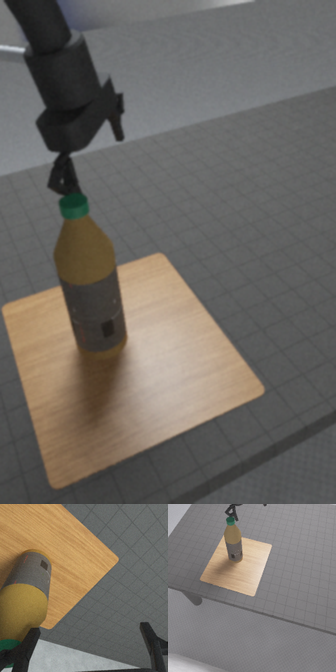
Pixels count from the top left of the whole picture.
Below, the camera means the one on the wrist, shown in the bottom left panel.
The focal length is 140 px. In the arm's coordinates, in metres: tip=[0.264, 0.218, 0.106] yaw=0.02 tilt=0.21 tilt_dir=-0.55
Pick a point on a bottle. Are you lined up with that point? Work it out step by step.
Bottle: at (21, 600)
Spot straight below the gripper: (75, 555)
Gap right in the picture ≈ -0.074 m
Gap up in the picture ≈ 0.017 m (measured parallel to the ground, though from here the point appears below the landing spot)
Picture right, in the arm's axes = (cos(yaw), sin(yaw)) = (cos(0.02), sin(0.02)) = (1.000, 0.020)
Picture up, in the arm's axes = (-sin(yaw), cos(yaw)) = (-0.020, 1.000)
Move = gap right × picture right + gap up × picture up = -0.074 × (1.000, 0.020) + 0.017 × (-0.020, 1.000) = (-0.074, 0.016) m
Goal = tip + move = (0.264, 0.218) + (-0.074, 0.016) = (0.190, 0.234) m
Length of the move = √((-0.074)² + 0.016²) = 0.076 m
Lined up (within 0.02 m)? 0.076 ≥ 0.02, so no
